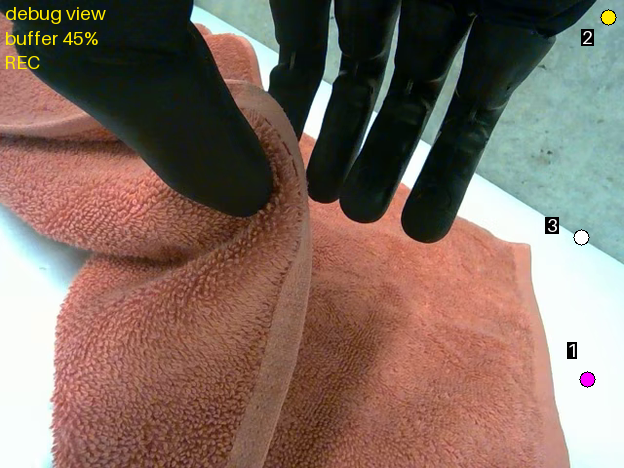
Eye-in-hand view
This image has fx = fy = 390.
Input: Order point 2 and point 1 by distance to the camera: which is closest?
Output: Point 1
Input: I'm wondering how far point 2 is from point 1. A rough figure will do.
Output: 44 cm
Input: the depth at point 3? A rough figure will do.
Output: 55 cm
